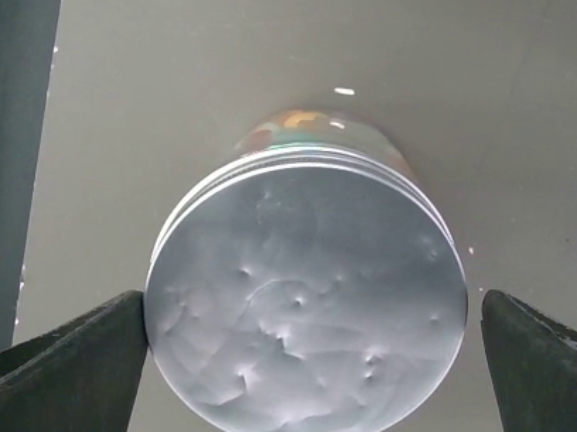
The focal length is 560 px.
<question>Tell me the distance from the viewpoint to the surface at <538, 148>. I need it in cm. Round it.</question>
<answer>23 cm or so.</answer>
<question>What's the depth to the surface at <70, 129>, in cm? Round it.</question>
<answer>24 cm, roughly.</answer>
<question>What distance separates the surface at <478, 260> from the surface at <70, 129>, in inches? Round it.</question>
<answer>Around 7 in.</answer>
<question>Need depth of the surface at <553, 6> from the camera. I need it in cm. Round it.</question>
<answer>I'd say 21 cm.</answer>
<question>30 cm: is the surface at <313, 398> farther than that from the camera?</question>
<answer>no</answer>
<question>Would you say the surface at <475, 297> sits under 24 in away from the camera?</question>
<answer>yes</answer>
